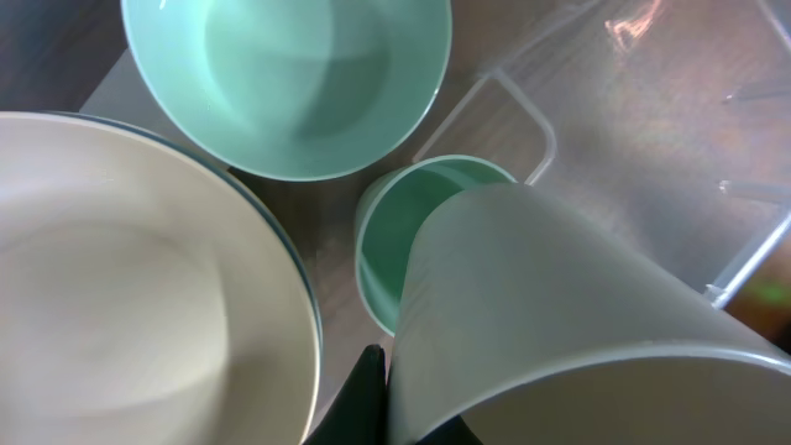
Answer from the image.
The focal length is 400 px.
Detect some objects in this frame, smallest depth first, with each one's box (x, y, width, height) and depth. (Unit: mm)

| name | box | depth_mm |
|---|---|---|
| mint green bowl | [121, 0, 330, 180] | 198 |
| white bowl | [0, 112, 320, 333] | 201 |
| clear plastic container | [413, 0, 378, 307] | 272 |

